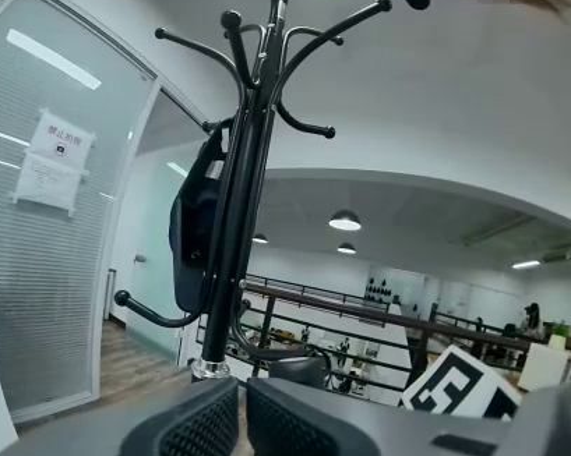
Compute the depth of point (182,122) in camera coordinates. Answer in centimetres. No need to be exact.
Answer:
approximately 176cm
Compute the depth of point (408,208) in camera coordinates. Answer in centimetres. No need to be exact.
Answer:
approximately 338cm
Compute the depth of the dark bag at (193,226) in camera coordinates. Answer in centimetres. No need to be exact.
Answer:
approximately 28cm
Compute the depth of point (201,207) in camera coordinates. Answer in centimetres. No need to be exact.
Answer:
approximately 29cm
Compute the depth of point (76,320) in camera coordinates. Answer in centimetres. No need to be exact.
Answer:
approximately 74cm
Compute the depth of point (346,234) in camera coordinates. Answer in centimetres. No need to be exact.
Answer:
approximately 401cm
